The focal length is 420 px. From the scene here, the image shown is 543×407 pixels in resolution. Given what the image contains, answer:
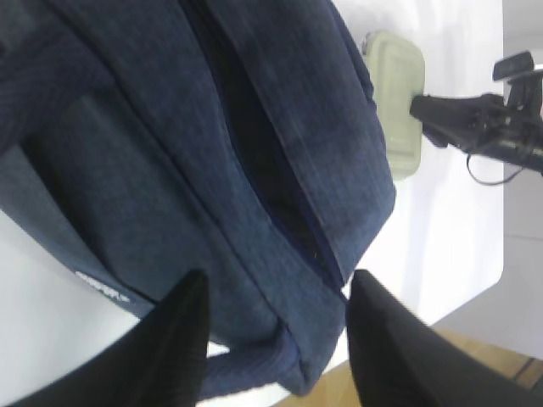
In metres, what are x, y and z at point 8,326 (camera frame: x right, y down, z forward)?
(-0.151, 0.078, 0.242)

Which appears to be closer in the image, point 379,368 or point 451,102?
point 379,368

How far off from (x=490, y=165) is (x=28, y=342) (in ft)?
2.303

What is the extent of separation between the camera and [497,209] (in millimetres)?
740

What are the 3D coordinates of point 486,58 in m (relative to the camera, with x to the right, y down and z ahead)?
(0.342, -0.209, 0.669)

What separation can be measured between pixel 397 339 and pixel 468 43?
65.4cm

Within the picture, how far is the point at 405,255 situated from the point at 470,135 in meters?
0.202

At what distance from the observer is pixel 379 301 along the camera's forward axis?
0.317 ft

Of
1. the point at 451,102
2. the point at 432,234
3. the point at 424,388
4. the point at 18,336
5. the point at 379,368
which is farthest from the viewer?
the point at 432,234

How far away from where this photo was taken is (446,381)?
67 mm

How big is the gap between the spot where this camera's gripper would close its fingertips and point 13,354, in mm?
205

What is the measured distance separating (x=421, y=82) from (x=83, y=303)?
37.1 centimetres

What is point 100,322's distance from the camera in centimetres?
28.4

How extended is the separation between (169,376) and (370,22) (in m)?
0.468

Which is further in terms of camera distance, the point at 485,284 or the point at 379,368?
the point at 485,284

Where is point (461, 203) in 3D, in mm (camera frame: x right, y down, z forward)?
(293, 21, 648)

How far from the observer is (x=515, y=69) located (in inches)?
16.78

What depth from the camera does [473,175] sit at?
0.670m

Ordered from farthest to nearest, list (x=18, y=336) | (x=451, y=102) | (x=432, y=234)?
(x=432, y=234) → (x=451, y=102) → (x=18, y=336)

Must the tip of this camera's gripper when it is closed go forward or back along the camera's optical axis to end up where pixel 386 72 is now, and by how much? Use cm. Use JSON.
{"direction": "forward", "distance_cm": 27.3}

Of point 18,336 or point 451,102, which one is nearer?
point 18,336

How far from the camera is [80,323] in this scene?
0.896 ft

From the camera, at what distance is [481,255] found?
28.03 inches

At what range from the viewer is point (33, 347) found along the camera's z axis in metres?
0.251

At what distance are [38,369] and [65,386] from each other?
228 millimetres

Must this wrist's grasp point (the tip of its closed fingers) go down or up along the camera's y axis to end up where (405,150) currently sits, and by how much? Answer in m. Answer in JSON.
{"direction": "up", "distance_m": 0.075}

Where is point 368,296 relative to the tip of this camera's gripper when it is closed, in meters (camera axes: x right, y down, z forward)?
(0.020, -0.010, -0.021)
